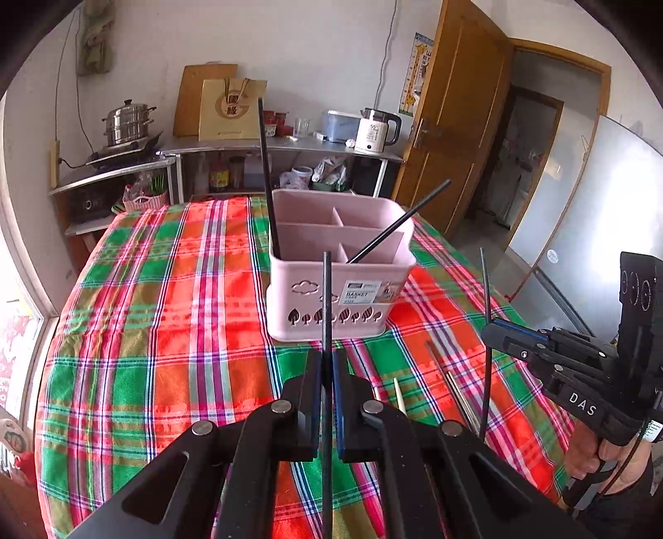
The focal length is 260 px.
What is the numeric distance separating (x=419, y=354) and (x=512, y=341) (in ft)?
0.545

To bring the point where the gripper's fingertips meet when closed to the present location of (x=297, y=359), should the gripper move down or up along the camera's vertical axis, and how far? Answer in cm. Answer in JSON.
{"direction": "down", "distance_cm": 3.9}

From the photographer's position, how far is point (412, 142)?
3.782 feet

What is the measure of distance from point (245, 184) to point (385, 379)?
1.391 metres

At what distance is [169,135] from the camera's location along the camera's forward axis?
1.036m

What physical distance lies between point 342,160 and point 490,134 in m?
1.126

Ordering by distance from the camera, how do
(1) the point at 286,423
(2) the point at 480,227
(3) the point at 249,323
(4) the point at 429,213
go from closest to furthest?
(1) the point at 286,423 < (3) the point at 249,323 < (4) the point at 429,213 < (2) the point at 480,227

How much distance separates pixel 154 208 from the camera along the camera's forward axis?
17.80 inches

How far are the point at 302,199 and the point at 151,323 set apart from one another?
0.771ft

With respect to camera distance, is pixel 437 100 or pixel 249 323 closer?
pixel 249 323

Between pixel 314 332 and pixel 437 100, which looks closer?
pixel 314 332

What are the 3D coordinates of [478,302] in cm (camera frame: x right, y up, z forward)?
(27.2, -2.1, 40.5)

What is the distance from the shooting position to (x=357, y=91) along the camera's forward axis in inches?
48.51

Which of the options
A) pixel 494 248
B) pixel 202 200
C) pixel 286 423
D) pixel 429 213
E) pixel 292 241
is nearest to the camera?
pixel 286 423

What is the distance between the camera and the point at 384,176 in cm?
128.0

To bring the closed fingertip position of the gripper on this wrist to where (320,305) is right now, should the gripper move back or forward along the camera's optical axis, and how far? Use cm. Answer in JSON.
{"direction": "forward", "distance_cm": 13.5}

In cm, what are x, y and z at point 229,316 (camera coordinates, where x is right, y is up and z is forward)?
(-11.8, -3.2, 28.9)

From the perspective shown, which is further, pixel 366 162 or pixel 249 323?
pixel 366 162

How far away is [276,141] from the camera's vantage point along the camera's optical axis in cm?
107.5

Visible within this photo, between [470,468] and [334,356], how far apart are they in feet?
0.244

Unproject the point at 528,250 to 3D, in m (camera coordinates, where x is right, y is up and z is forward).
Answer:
(2.218, 0.440, 2.167)

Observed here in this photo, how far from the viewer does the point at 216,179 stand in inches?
48.91

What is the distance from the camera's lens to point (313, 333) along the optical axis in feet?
0.954

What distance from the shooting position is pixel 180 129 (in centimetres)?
101.9

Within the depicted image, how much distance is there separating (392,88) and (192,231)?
164.2 cm

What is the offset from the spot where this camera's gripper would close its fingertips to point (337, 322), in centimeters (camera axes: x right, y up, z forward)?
(1.0, -0.2, 15.7)

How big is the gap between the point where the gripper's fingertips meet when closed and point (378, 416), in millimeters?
59
